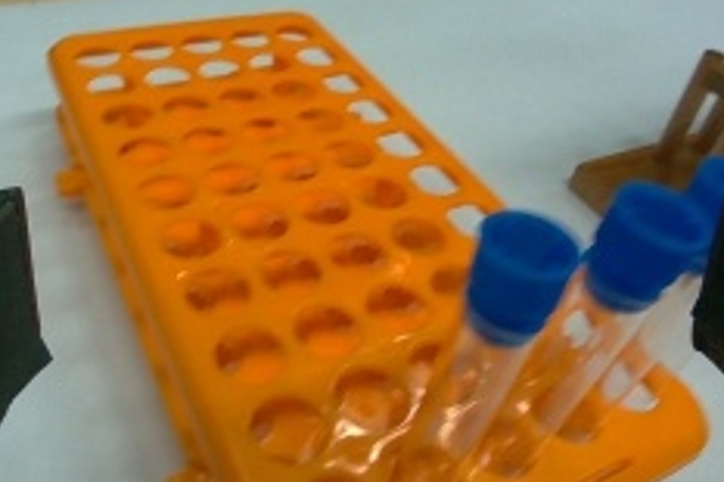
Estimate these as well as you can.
**Question:** The blue cap located at (526,256) length?
**Answer:** 0.02 meters

**Question:** I'd like the distance from the camera to the blue cap located at (526,256).
**Answer:** 0.11 meters

**Question:** The orange rack located at (290,209) is how far from the blue cap located at (526,256)?
**Answer:** 0.12 meters

**Question:** Estimate the distance from the camera to the orange rack.
**Answer:** 0.22 meters

**Question:** Is the blue cap located at (526,256) small enough across to fit a 0.024 meters opening?
**Answer:** yes

